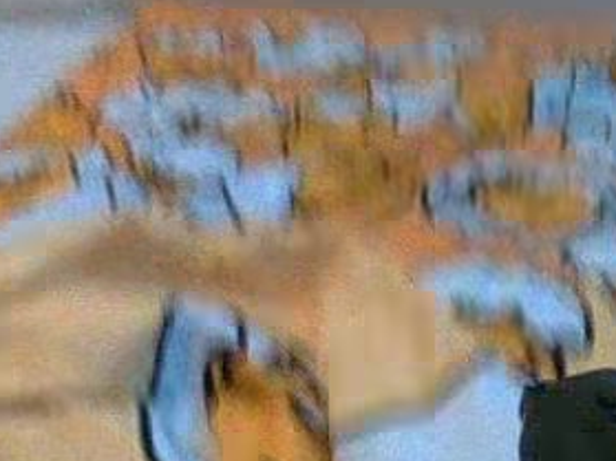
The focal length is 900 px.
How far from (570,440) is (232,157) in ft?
2.530

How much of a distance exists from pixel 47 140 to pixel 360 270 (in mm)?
471

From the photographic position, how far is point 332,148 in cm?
89.2

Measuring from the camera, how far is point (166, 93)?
1.041m

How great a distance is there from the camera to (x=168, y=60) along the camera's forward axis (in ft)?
3.869

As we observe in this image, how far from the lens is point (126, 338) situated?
1.529 ft

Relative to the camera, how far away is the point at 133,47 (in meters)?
1.234

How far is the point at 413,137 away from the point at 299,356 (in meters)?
0.470

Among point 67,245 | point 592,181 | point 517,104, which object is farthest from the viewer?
point 517,104

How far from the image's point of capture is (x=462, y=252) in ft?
2.336

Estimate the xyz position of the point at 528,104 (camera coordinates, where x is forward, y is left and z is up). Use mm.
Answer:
(1021, -228, 129)

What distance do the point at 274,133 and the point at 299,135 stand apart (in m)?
0.024

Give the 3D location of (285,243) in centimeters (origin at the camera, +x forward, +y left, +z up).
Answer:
(58.0, 1.5, -0.9)

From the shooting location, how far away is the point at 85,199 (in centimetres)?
72.1

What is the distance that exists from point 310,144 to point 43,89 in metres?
0.371

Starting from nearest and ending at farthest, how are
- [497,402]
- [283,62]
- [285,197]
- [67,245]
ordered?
[497,402] → [67,245] → [285,197] → [283,62]

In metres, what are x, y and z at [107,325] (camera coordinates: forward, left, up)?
(0.472, 0.107, -0.051)

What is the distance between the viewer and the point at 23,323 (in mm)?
476

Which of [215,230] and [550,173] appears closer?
[215,230]

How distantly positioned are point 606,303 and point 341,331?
22.8 cm

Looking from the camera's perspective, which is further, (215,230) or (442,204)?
(442,204)

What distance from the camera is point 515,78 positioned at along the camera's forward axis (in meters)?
1.141
